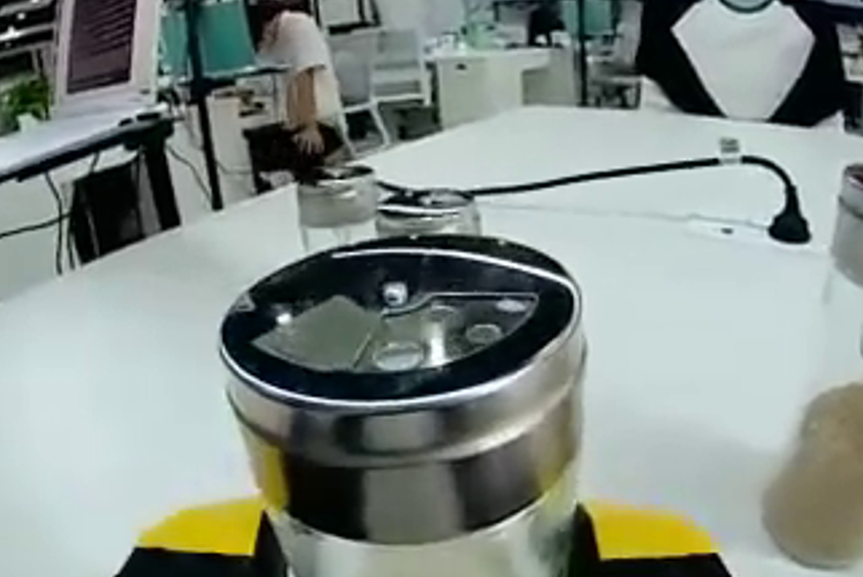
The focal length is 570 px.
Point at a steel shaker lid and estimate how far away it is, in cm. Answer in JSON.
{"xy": [435, 318], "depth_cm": 7.6}
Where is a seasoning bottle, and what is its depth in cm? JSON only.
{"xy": [840, 454], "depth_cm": 12.3}
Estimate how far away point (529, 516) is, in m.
0.073
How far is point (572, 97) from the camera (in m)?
4.062
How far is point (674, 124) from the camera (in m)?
0.859
